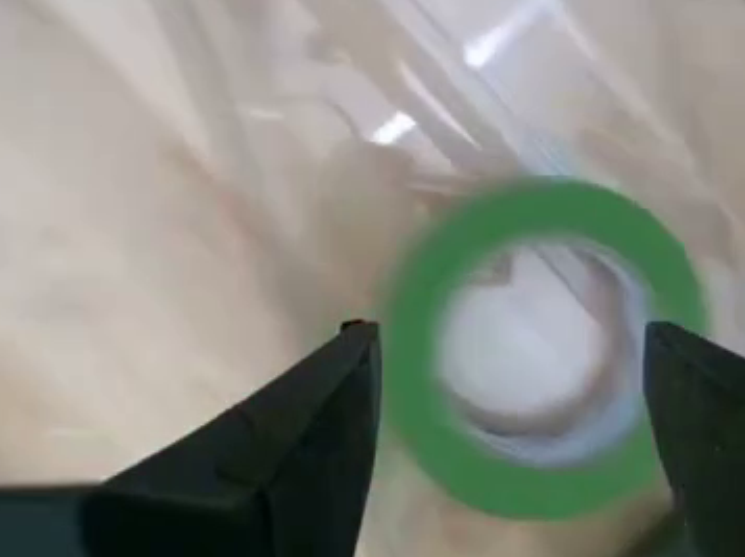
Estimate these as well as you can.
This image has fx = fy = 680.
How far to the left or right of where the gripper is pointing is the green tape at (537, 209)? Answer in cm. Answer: 1.6 right
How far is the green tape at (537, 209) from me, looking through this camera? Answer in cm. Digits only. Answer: 22.4
